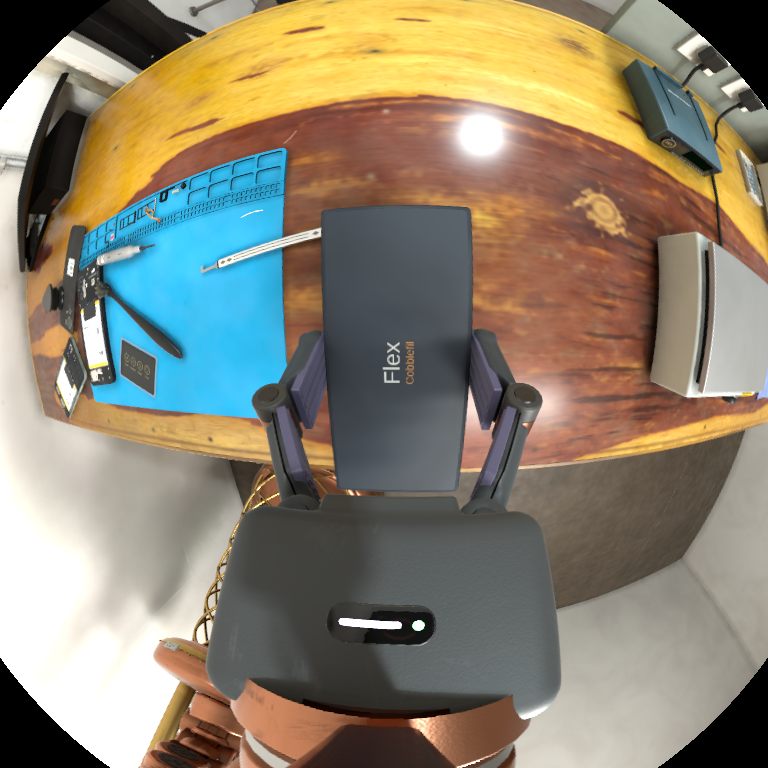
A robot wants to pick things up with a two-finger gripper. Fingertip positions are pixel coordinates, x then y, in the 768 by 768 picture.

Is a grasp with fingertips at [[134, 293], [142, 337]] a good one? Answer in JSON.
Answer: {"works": false, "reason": "slips"}

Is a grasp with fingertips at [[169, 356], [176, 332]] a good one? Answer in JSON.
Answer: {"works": false, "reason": "off_balance"}

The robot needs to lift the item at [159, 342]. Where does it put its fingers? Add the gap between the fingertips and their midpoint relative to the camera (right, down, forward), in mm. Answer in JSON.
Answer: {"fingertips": [[135, 327], [141, 302]], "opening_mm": 31, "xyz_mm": [-272, -76, 225]}

